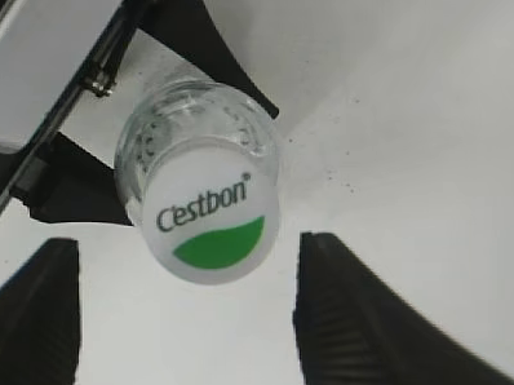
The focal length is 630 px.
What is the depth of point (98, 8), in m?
0.147
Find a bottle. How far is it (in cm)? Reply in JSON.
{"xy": [196, 162], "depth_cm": 13.6}
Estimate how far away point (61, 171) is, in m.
0.222
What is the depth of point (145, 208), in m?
0.137
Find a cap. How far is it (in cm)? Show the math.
Position in the image: (211, 224)
Endpoints: (144, 205), (280, 224)
Size in the image = √((280 − 144)² + (224 − 205)²) = 137 px
Real size ≈ 3.0 cm
Distance = focal length × real size ÷ size in the image = 630 × 3.0 ÷ 137 = 13.8 cm
